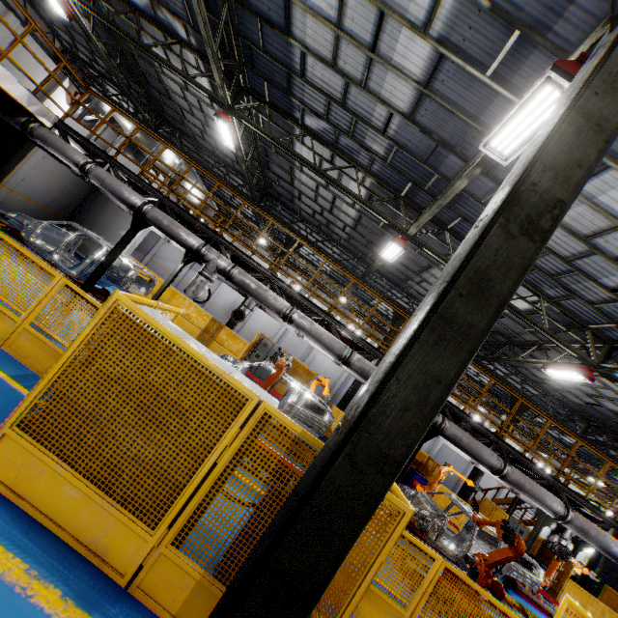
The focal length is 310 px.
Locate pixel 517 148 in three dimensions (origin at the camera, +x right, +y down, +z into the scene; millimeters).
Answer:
(3438, -2656, 5105)

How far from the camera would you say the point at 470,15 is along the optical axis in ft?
17.3

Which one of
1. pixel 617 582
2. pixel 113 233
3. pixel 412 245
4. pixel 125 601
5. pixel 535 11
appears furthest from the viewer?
pixel 617 582

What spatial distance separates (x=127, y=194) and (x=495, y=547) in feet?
55.4

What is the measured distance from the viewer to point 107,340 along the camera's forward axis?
3.49 meters

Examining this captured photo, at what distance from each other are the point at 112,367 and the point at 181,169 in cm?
1784

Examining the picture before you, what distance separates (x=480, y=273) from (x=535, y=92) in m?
3.99

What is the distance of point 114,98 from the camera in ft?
70.7

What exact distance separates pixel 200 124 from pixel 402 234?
12656 mm

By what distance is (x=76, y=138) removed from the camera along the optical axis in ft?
30.3

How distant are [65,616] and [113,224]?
17.7 m

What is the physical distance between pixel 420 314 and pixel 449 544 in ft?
41.9

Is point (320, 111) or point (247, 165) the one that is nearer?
point (320, 111)

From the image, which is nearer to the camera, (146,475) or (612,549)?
(146,475)

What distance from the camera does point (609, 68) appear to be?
8.14ft

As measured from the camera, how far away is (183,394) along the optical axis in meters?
3.32

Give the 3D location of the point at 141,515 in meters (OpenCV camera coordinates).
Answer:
(-1.72, 2.12, 3.17)

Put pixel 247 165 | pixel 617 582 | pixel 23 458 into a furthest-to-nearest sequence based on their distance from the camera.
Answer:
1. pixel 617 582
2. pixel 247 165
3. pixel 23 458

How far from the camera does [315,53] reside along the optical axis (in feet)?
25.8

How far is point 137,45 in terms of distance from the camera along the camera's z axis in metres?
10.7

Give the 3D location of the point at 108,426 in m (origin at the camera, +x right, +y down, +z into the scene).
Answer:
(-2.11, 1.24, 3.25)

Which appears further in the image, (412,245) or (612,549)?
(412,245)

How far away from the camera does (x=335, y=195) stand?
13.5m
